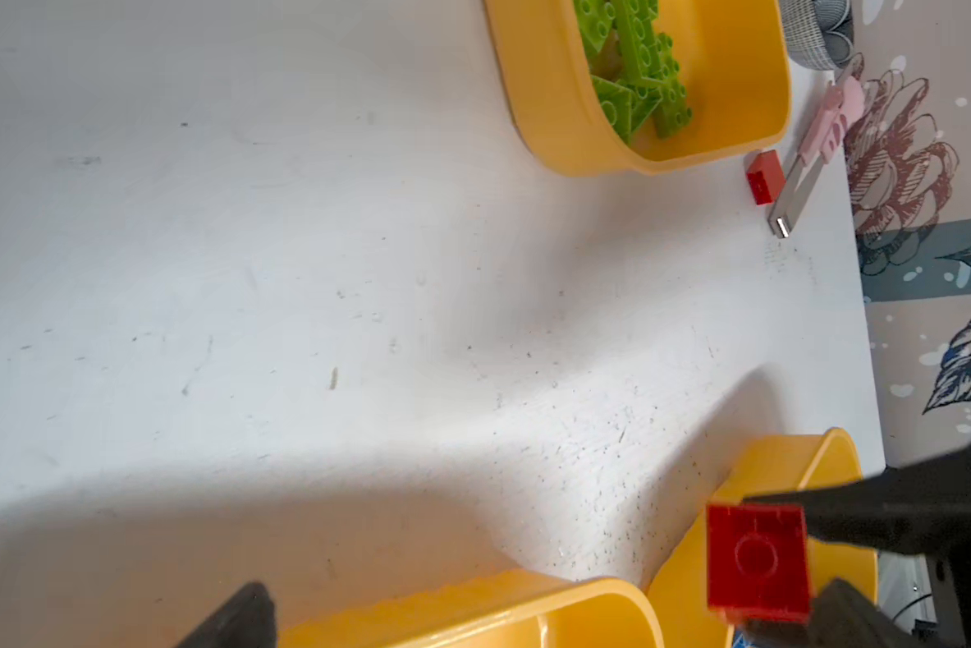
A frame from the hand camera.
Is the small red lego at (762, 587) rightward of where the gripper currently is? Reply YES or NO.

YES.

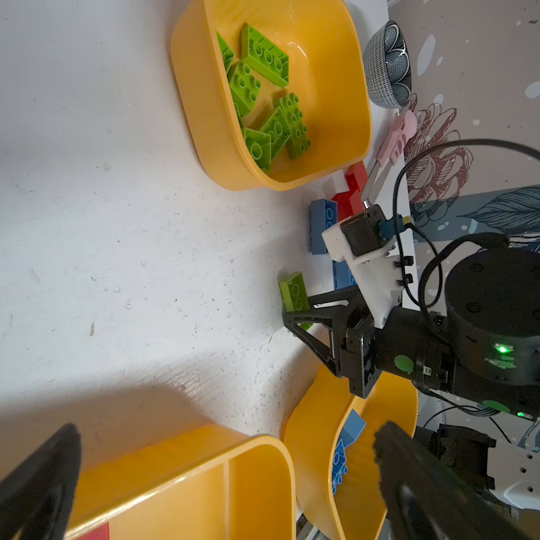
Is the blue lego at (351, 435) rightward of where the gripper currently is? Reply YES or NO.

YES.

